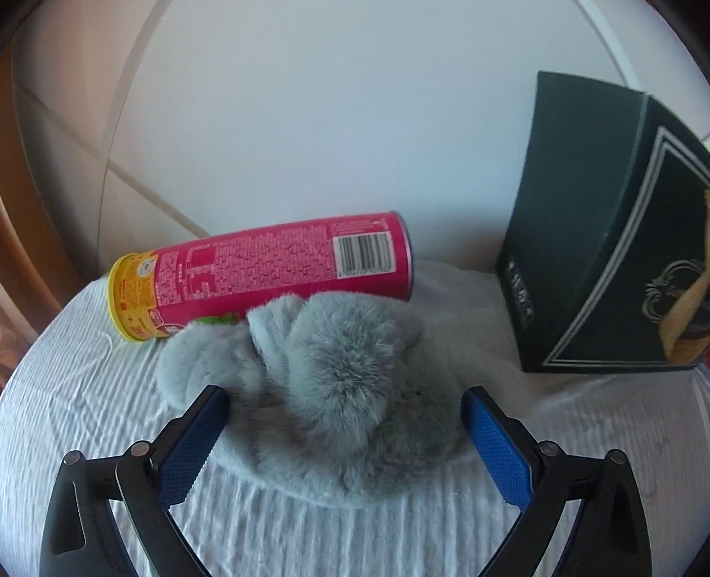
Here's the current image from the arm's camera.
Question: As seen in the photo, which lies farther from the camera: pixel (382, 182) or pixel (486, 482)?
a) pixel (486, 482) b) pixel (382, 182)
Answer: b

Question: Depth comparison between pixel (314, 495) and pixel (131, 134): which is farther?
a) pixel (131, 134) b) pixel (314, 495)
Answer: a

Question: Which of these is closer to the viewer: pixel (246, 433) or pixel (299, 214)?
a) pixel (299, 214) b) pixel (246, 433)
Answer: b

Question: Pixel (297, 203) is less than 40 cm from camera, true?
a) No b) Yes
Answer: b

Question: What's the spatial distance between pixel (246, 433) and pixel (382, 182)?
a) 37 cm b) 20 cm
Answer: b

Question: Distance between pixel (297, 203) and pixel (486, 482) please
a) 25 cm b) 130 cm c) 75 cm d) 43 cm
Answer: a

